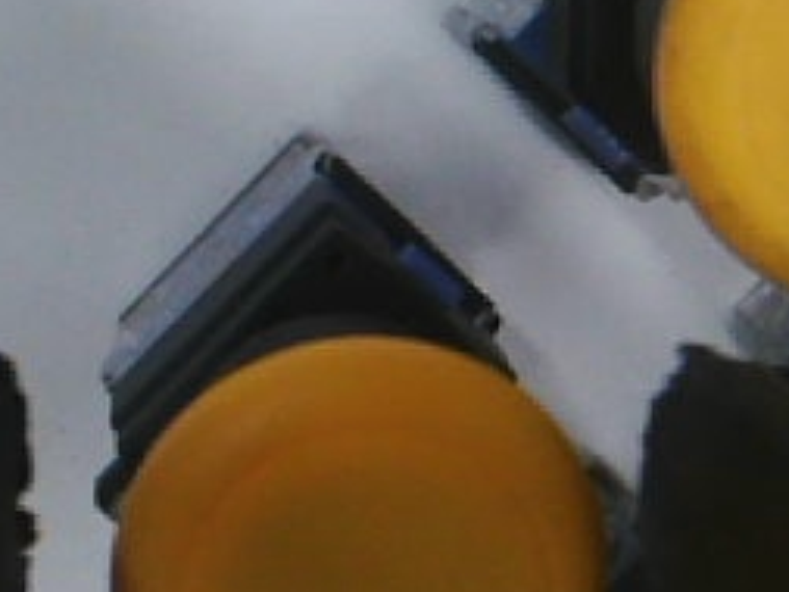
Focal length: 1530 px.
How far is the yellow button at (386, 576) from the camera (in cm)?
11.9
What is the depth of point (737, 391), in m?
0.113
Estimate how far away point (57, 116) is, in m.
0.185
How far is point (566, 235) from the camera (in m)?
0.195
